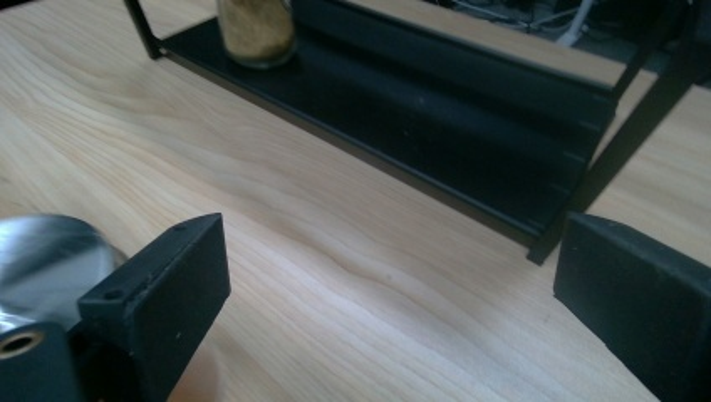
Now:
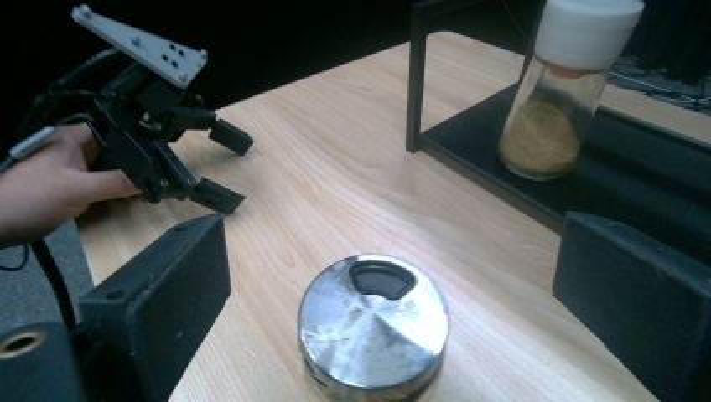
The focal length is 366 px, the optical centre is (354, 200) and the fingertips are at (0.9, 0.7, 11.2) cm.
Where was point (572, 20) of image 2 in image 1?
out of view
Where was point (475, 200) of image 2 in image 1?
[205, 94]
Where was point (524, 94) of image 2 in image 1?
out of view
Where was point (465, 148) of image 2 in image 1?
[202, 48]
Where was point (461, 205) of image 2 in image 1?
[190, 100]
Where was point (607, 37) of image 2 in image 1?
out of view
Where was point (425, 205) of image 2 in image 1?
[151, 105]
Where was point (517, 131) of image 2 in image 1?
[226, 19]
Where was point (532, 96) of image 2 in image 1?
out of view
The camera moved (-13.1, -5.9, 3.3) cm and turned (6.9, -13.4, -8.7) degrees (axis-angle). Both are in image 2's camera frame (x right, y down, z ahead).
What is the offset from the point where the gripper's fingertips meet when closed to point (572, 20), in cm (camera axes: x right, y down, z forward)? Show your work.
Match in image 1: out of view, so can't triangulate
Depth by eye ≈ 21.4 cm
Right of the camera ≈ 12.9 cm
Down from the camera ≈ -10.7 cm
From the fingertips = (right, down, depth) − fingertips = (12.9, -10.7, 21.4) − (0.9, 0.7, 11.2) = (12.0, -11.4, 10.2) cm
Between the fingers? no
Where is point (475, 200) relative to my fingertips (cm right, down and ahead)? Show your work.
Match in image 1: (205, 94)
Lens distortion: small
Corrected for the turn = (205, 94) rotated by (-6.9, 13.4, 8.7) degrees = (313, 132)
Parallax in x = 313 − 475 = -162 px
Pixels from centre = 313 − 354 = -41 px
Depth = (focal length × move right − pixels from centre × move ahead) ÷ parallax = (366 × (-13.1) − (-41) × 3.3) ÷ (-162) = (-4794.6 − (-135.3)) ÷ (-162) = -4659.3 ÷ (-162) = 28.8 cm
Right of the camera = (x − centre x) × depth ÷ focal length = (475 − 354) × 28.8 ÷ 366 = 9.5 cm
Down from the camera = (y − centre y) × depth ÷ focal length = (200 − 200) × 28.8 ÷ 366 = 0.0 cm
From the fingertips = (right, down, depth) − fingertips = (9.5, 0.0, 28.8) − (0.9, 0.7, 11.2) = (8.6, -0.7, 17.6) cm
Between the fingers? no
